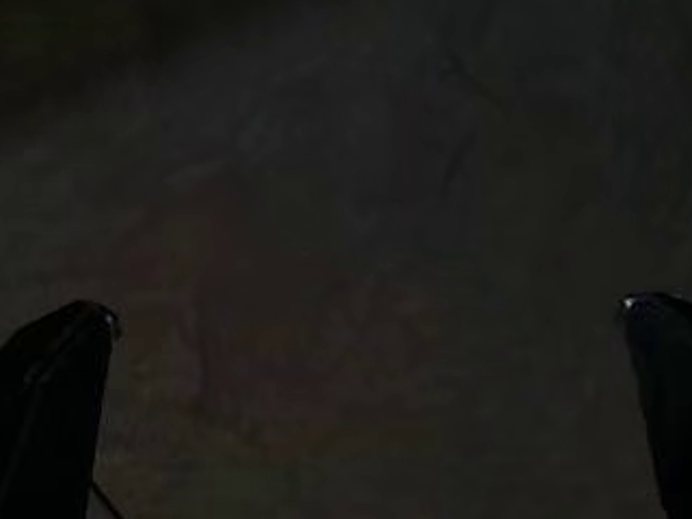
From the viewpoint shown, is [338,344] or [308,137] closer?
[308,137]

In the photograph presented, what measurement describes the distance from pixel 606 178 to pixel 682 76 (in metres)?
0.054

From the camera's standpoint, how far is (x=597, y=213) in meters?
0.413

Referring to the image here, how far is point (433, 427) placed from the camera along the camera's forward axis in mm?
468

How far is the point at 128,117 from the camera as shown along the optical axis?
278 millimetres

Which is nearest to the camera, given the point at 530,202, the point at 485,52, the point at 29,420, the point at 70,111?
the point at 29,420

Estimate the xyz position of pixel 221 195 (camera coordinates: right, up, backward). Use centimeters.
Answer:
(-4.5, 2.3, -31.3)

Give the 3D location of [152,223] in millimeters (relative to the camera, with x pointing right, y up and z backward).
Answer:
(-69, 13, -309)

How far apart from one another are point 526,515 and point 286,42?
1.330 ft

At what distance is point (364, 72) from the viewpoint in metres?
0.305

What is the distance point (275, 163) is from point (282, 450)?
16.8cm

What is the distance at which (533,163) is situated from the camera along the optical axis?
0.372 m

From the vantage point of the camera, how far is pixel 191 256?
0.325m

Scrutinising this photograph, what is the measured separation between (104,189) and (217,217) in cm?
4.5

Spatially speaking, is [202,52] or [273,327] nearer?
[202,52]

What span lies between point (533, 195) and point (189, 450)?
19.0 centimetres

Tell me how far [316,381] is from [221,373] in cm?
5.0

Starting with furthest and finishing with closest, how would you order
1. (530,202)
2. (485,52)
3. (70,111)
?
(530,202), (485,52), (70,111)

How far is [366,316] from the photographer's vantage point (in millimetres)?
390

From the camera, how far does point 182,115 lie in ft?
0.938

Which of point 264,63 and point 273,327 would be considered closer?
point 264,63

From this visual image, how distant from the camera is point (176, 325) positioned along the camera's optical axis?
1.132ft

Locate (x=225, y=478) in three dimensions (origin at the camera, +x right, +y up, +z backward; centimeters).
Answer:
(-5.7, -10.4, -42.2)
